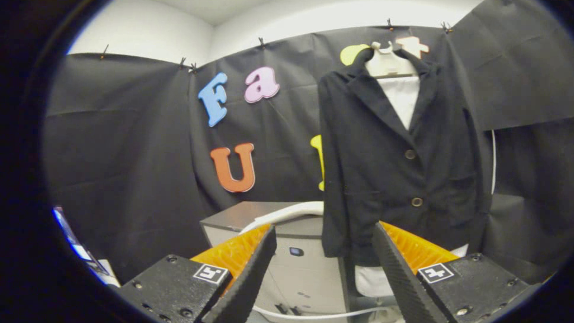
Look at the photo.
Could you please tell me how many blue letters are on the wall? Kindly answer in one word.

One

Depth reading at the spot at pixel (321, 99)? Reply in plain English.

Close to 48.6 centimeters.

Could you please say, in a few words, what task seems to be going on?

Handling a hung-up garment

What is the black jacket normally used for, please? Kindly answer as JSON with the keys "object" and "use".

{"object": "black jacket", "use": "worn over the upper body as clothing"}

